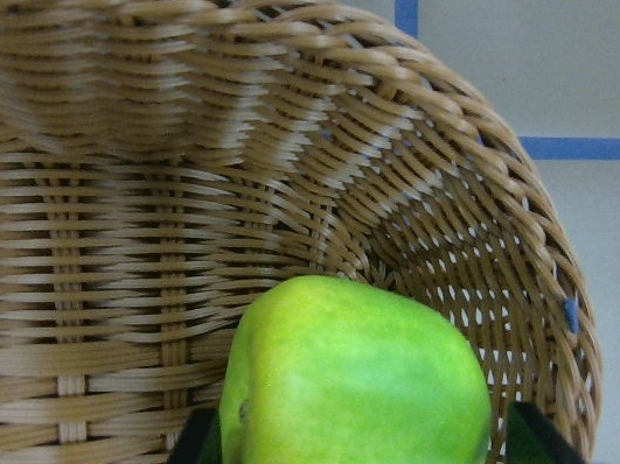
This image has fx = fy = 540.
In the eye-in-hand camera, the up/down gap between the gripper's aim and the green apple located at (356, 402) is 0.014 metres up.
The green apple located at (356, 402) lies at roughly 0.142 metres from the camera.
